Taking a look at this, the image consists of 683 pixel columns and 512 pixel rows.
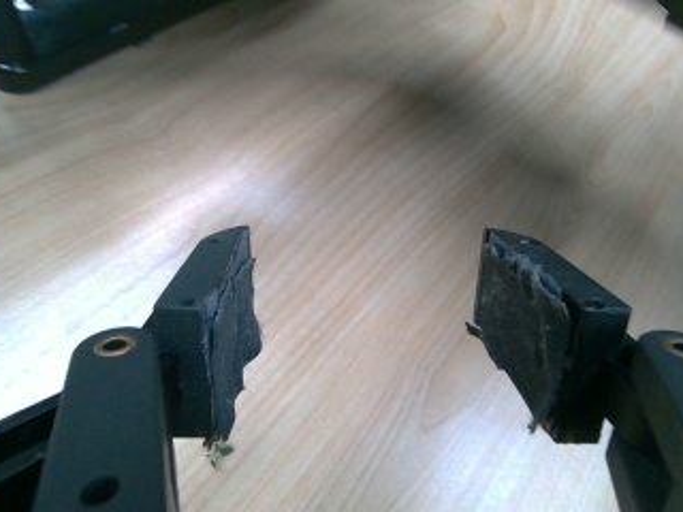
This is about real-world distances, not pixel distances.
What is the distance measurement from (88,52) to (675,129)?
0.409 meters

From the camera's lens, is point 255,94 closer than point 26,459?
No

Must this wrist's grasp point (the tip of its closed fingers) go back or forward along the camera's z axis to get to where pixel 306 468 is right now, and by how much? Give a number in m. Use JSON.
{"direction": "forward", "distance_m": 0.065}

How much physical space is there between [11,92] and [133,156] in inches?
2.28

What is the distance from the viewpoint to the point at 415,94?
0.282m

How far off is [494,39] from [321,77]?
151mm

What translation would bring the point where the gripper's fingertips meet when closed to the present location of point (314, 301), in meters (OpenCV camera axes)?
(-0.017, 0.018, 0.093)

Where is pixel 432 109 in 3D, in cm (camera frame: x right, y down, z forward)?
(5.4, -8.8, 28.2)

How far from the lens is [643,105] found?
367 millimetres

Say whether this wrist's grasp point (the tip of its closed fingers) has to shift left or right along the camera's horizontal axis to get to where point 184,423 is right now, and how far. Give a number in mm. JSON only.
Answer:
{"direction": "left", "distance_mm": 31}

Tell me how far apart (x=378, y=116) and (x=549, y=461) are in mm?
195

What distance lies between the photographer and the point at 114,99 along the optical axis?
21.1cm

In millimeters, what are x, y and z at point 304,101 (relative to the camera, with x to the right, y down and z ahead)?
(-20, -84, 250)

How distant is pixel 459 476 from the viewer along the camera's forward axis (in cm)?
19.7

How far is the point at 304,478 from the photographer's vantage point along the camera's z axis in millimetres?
175

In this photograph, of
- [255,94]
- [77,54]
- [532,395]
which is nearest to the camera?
[532,395]

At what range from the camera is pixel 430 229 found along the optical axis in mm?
245

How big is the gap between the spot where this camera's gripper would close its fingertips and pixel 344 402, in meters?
0.100

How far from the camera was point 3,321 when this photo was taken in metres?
0.160

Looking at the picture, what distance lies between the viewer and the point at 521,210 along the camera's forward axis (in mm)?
274

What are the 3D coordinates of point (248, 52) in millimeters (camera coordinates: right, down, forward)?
(-51, -112, 251)

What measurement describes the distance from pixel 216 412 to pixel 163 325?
0.018 meters

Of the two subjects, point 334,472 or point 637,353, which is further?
point 334,472

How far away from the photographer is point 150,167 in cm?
20.4

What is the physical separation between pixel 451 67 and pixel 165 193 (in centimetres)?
20.5

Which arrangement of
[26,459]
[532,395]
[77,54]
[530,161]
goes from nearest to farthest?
[26,459]
[532,395]
[77,54]
[530,161]

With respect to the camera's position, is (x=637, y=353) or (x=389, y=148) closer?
(x=637, y=353)
